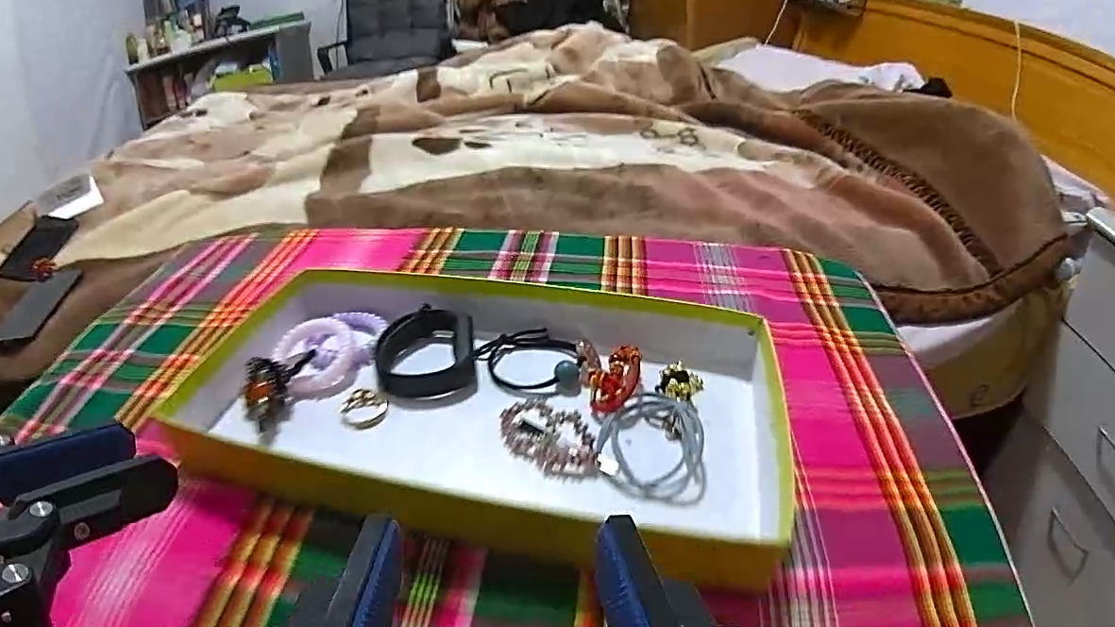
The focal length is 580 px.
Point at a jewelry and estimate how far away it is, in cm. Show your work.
Position in the image: (532, 428)
Endpoints: (500, 418), (596, 458)
Size in pixels = sqrt((596 - 500)^2 + (458 - 418)^2) = 104 px
Real size ≈ 4.8 cm
Distance = focal length * real size / size in pixels = 580 * 4.8 / 104 = 26.8 cm
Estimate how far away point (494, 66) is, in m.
1.253
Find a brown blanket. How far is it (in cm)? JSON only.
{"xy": [584, 129], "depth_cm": 88.6}
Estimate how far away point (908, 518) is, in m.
0.211
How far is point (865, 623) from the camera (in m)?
0.177
